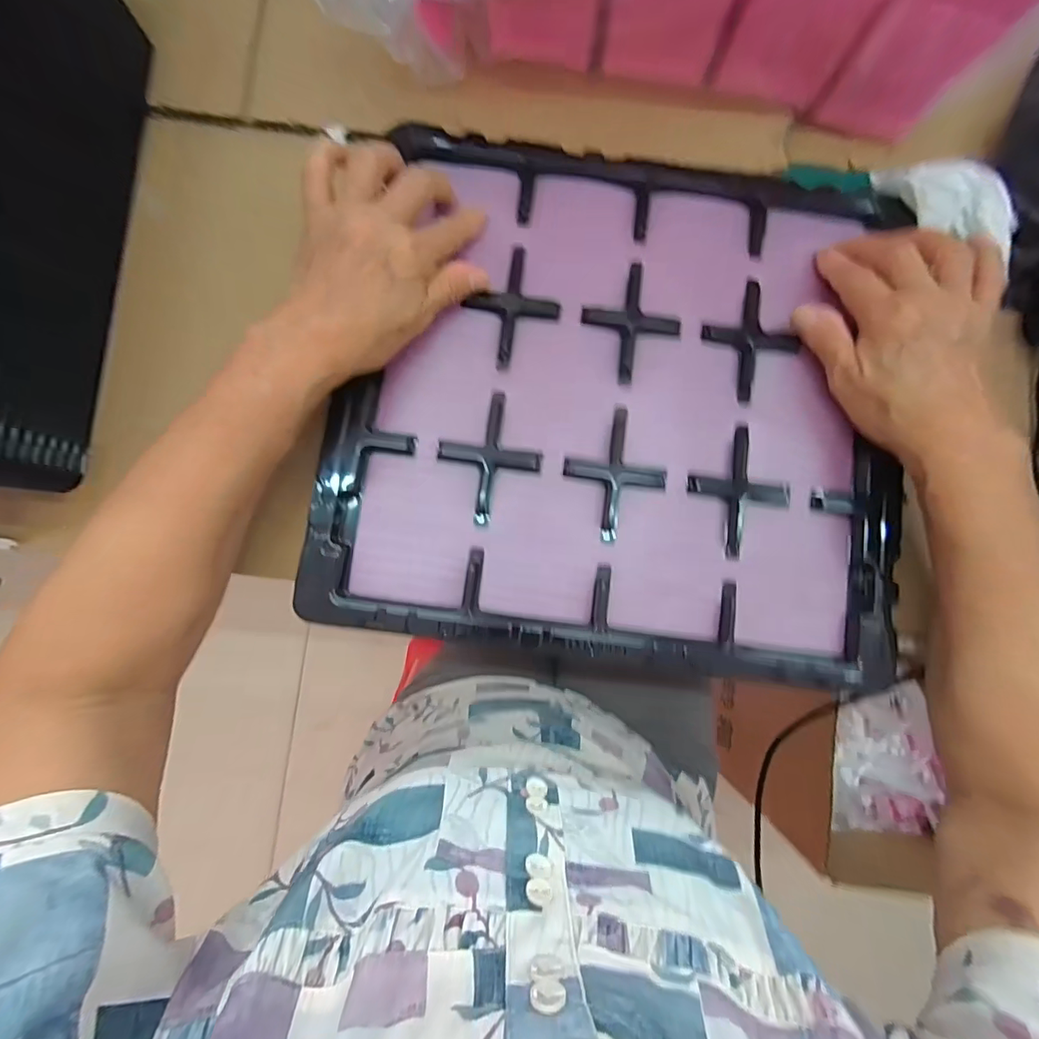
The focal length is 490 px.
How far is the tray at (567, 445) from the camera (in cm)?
31.9
